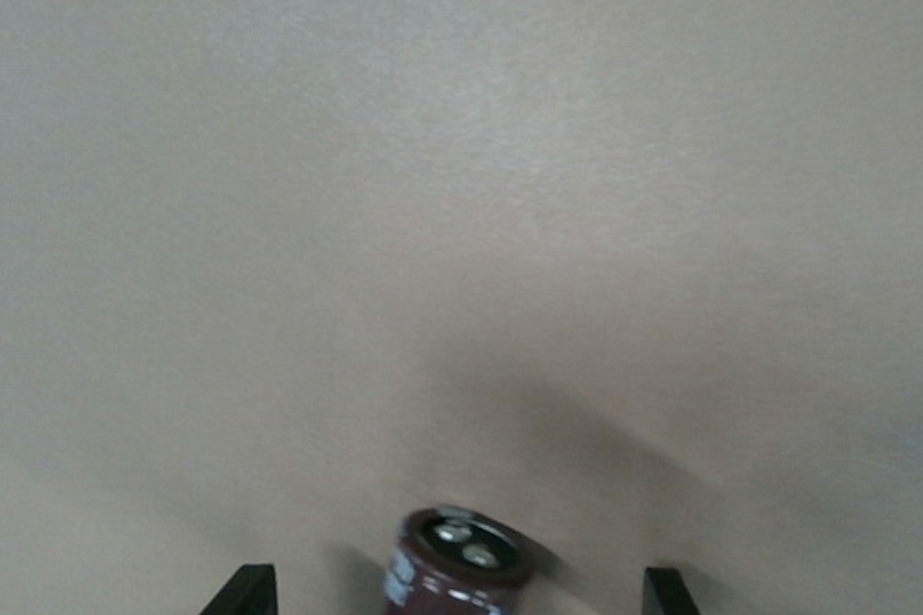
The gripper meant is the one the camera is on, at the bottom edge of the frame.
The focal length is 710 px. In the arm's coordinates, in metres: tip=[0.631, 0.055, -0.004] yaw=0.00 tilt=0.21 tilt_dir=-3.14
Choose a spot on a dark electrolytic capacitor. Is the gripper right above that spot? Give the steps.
Dark electrolytic capacitor: pixel (457, 574)
Where the gripper would land: (458, 612)
Offset right in the picture: about 0.006 m
Offset up in the picture: about 0.019 m
Picture right, in the arm's axes = (cos(yaw), sin(yaw)) = (cos(0.00), sin(0.00)) = (1.000, 0.000)
Picture up, in the arm's axes = (-sin(yaw), cos(yaw)) = (0.000, 1.000)
Move = offset right * picture right + offset up * picture up = 0.006 * (1.000, 0.000) + 0.019 * (0.000, 1.000) = (0.006, 0.019) m
Target = tip + move = (0.631, 0.055) + (0.006, 0.019) = (0.637, 0.074) m
Length of the move = sqrt(0.006^2 + 0.019^2) = 0.01992 m
Lined up (within 0.02 m)? 0.01992 < 0.02, so yes
